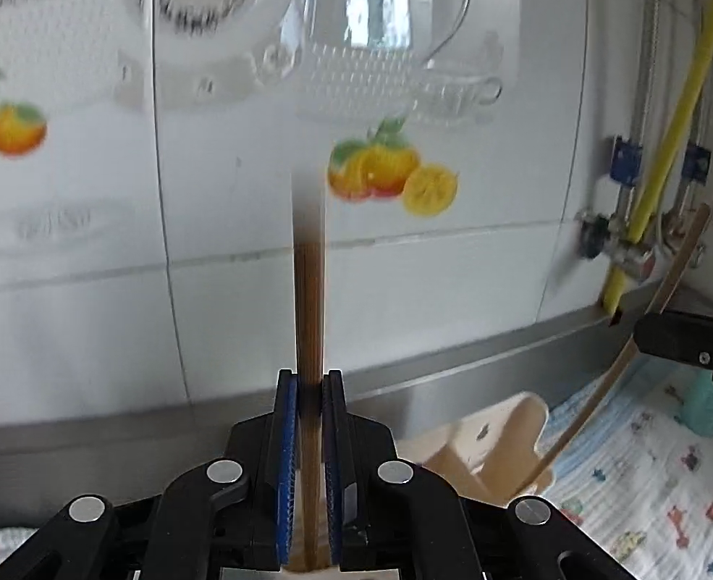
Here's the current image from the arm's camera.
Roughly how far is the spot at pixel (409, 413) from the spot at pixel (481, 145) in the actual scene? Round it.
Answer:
0.22 m
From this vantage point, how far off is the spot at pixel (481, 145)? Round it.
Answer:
0.30 m
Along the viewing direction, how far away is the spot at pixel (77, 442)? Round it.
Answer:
0.25 m
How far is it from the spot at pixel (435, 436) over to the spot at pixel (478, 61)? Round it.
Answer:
0.25 m
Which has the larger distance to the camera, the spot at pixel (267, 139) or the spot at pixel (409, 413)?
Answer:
the spot at pixel (409, 413)
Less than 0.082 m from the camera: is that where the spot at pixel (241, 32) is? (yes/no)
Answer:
no
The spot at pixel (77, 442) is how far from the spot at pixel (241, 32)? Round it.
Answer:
0.28 m
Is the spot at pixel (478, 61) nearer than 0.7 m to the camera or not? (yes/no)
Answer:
yes
